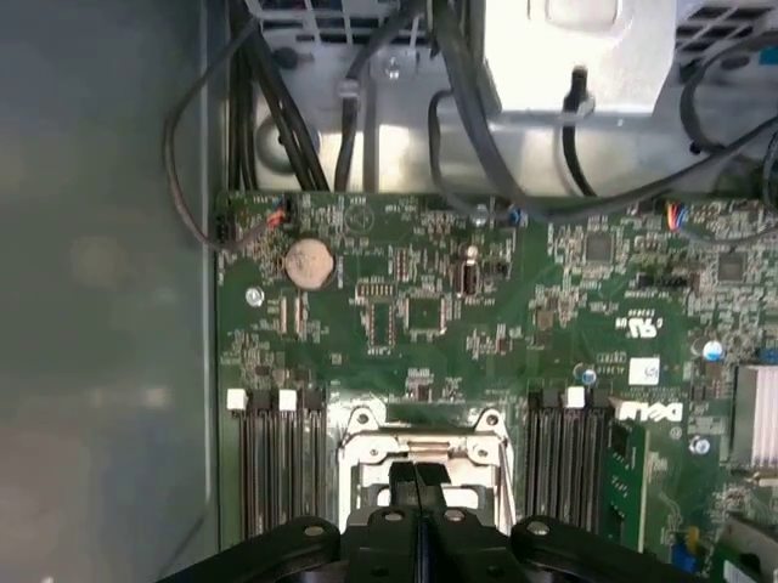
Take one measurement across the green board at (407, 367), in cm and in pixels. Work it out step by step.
Physical size ≈ 22.8 cm
Endpoints: (218, 354), (732, 391)
Size in pixels = √((732 − 218)² + (391 − 354)²) = 515 px
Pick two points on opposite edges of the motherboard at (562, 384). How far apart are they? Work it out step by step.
Physical size ≈ 23.6 cm
Endpoints: (217, 369), (768, 393)
Size in pixels = √((768 − 217)² + (393 − 369)²) = 552 px
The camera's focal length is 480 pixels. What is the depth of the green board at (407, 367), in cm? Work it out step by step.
Distance from the camera = focal length × physical size / size in pixels = 480 × 22.8 / 515 = 21.3 cm
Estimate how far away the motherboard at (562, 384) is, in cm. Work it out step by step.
Distance from the camera = focal length × physical size / size in pixels = 480 × 23.6 / 552 = 20.5 cm
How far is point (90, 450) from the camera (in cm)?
12.2
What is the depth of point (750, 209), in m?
0.207
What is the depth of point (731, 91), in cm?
21.8
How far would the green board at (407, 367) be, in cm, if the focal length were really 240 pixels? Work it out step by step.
Distance from the camera = focal length × physical size / size in pixels = 240 × 22.8 / 515 = 10.6 cm
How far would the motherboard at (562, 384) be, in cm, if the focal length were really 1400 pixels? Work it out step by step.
Distance from the camera = focal length × physical size / size in pixels = 1400 × 23.6 / 552 = 59.9 cm
